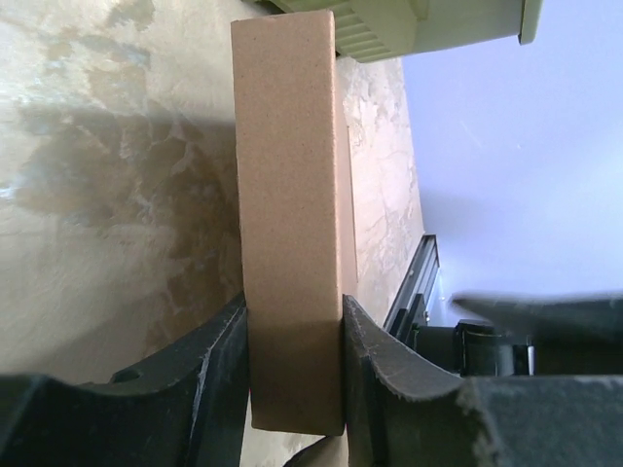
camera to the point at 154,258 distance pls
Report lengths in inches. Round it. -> The point at 154,258 sits about 7 inches away.
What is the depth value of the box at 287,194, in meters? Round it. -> Around 0.12 meters.
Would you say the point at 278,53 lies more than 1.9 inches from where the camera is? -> yep
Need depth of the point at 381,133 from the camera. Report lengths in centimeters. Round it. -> Depth: 50 centimeters.
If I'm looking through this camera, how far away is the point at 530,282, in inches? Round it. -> Close to 29 inches.
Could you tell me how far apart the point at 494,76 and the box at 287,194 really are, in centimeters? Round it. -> My estimate is 63 centimeters.
